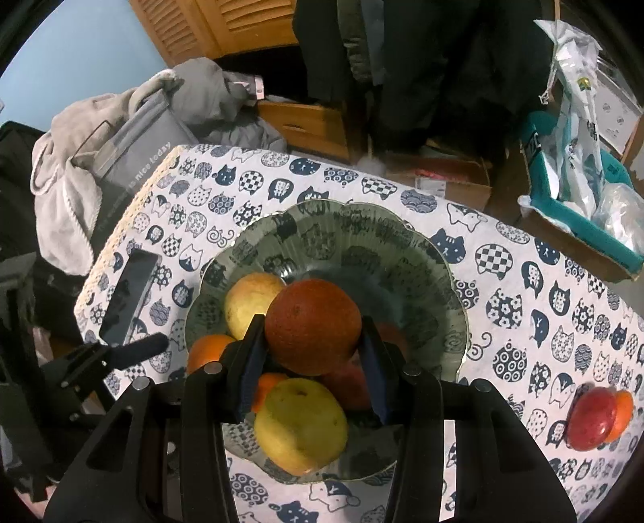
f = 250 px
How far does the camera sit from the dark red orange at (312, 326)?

~9.5cm

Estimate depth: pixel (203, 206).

~33.0cm

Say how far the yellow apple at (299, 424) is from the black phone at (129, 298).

~31.5cm

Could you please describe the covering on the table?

The table is covered with a white cloth printed with dark cartoon cats.

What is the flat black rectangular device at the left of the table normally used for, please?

Making calls and using apps

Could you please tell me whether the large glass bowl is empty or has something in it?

It has fruit in it

